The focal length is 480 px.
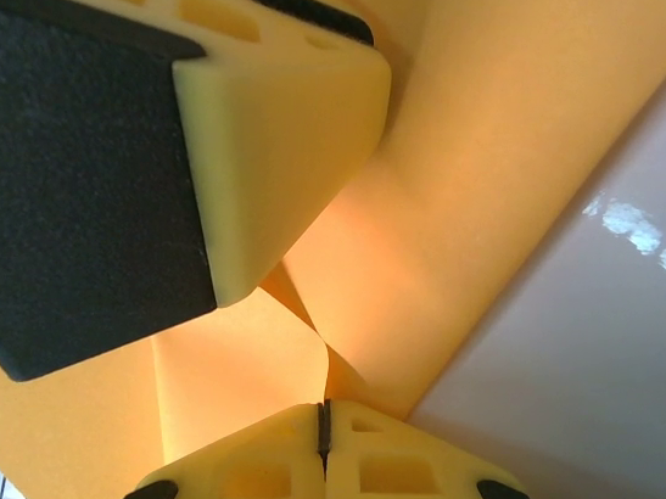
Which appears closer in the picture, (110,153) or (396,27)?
(110,153)

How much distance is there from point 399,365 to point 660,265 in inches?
1.73

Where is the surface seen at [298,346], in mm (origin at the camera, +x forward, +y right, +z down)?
(101, -7, 20)

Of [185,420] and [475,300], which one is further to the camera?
[185,420]

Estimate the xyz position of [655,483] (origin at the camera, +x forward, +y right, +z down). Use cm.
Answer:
(6.3, 4.2, 3.1)

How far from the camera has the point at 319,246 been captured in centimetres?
9.9

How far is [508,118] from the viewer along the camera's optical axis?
0.239ft

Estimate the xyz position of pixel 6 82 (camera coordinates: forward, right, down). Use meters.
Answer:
(0.038, -0.027, -0.014)

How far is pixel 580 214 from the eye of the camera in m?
0.07

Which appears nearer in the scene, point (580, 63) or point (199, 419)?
point (580, 63)

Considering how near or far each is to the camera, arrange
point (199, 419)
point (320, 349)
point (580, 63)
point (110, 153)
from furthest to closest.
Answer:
point (199, 419)
point (320, 349)
point (580, 63)
point (110, 153)

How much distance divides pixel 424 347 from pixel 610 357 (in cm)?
2.9

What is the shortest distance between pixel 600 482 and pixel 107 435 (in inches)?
5.12

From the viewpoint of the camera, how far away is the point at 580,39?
6.6cm

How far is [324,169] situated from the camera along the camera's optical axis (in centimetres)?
6.7

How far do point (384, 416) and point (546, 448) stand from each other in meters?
0.03

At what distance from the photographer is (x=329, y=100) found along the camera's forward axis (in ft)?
0.20

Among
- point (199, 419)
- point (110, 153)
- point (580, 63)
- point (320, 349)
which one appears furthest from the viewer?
point (199, 419)

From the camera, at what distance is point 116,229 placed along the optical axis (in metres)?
0.05

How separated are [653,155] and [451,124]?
0.093ft

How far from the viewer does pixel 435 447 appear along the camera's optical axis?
2.84 inches

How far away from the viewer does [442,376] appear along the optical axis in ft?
0.27

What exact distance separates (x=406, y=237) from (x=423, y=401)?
2.9cm
